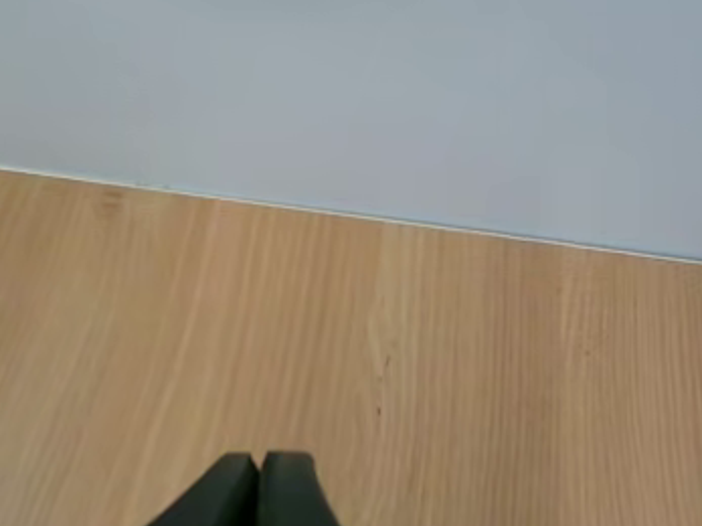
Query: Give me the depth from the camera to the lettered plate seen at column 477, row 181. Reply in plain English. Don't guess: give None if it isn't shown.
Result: None
